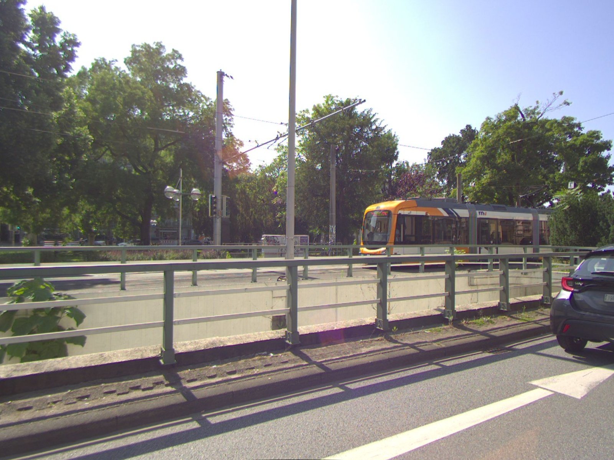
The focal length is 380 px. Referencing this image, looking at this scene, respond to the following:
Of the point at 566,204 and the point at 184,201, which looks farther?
the point at 184,201

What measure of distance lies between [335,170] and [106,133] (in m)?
23.3

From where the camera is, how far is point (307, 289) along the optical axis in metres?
9.93

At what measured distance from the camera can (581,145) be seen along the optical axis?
1690 inches

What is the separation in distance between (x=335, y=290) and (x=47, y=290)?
6646 millimetres

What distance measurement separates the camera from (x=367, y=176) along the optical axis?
27312 millimetres

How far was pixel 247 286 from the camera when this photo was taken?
904 centimetres

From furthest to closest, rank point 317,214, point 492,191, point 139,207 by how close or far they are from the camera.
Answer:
point 492,191, point 139,207, point 317,214

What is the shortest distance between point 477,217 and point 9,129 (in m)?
23.3

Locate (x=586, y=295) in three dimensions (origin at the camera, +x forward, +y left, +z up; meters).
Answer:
(4.48, -3.25, -0.74)

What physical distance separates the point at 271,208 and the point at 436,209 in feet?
107

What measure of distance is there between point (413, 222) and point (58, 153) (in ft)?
63.5

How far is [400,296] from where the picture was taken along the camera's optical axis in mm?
11681

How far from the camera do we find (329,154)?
2507 cm

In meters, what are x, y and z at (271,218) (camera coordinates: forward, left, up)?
(47.06, 4.50, 1.33)

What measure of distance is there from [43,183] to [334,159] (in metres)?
18.5

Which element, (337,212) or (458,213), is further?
(337,212)

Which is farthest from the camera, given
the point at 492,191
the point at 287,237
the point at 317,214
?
the point at 492,191

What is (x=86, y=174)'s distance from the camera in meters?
29.3

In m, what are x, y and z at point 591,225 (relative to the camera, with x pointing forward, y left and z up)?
(15.47, -11.42, 0.15)

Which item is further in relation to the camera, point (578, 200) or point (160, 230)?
point (160, 230)

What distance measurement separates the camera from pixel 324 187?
28.7m

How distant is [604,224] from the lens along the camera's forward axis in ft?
47.5
